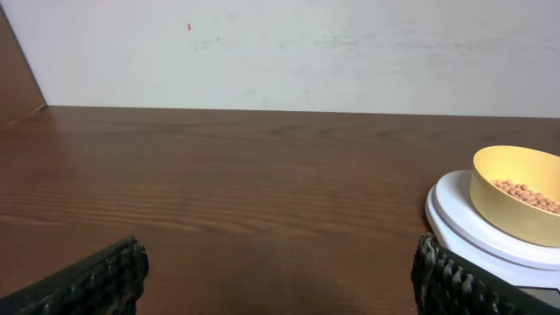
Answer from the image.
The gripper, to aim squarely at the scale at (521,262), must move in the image down.
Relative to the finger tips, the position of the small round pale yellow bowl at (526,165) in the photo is higher.
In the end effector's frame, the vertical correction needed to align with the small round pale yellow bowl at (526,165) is 75 mm down.
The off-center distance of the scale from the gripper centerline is 218 mm to the right.
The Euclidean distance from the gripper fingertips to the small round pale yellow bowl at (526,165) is 353 mm.
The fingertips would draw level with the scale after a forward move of 118 mm.
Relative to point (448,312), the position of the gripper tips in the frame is higher.
